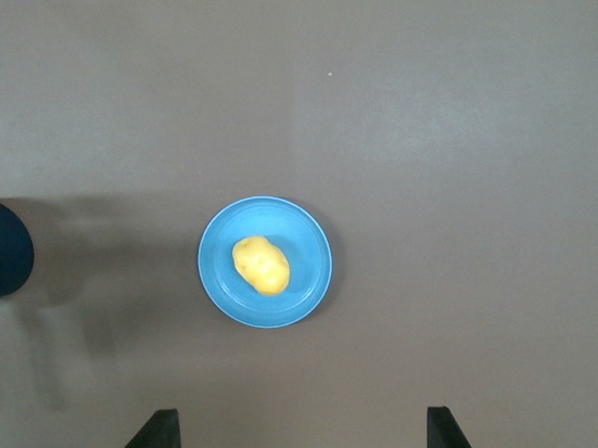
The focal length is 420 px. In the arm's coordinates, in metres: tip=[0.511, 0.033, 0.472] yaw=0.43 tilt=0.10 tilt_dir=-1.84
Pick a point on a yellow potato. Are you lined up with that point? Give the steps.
Yellow potato: pixel (262, 265)
Where the gripper would land: (341, 241)
Offset right in the picture ≈ -0.106 m
Offset up in the picture ≈ -0.023 m
Picture right, in the arm's axes = (cos(yaw), sin(yaw)) = (cos(0.43), sin(0.43)) = (0.909, 0.417)
Picture up, in the arm's axes = (-sin(yaw), cos(yaw)) = (-0.417, 0.909)
Move = offset right × picture right + offset up × picture up = -0.106 × (0.909, 0.417) + (-0.023) × (-0.417, 0.909) = (-0.087, -0.065) m
Target = tip + move = (0.511, 0.033) + (-0.087, -0.065) = (0.424, -0.032) m
Length of the move = √((-0.087)² + (-0.065)²) = 0.109 m
Lined up (within 0.02 m)? 0.109 ≥ 0.02, so no
